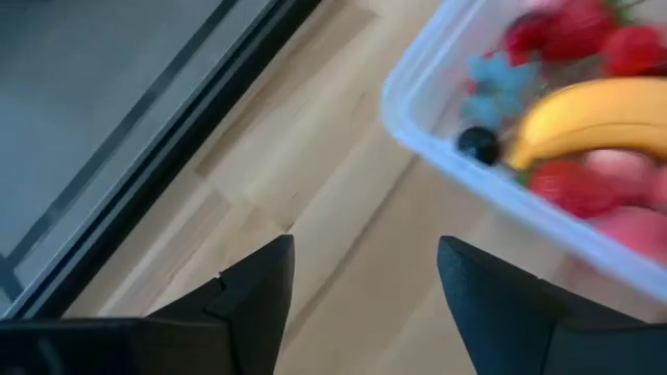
From the wrist camera, does the pink berry at (623, 167) show up left or right of the gripper? Answer: For the pink berry at (623, 167), it's right.
Teleop check: in the wrist view, should I jog up or down to line up with the pink berry at (623, 167), and how far? Answer: About 0.5 in up.
Which way and how far, horizontally and vertically, to line the fingers up with the small yellow toy banana? Answer: Shift it 4.7 in to the right and 1.4 in up.
Robot self-check: advance 3.1 in in gripper direction; still short of the pink berry at (623, 167)? True or false? Answer: False
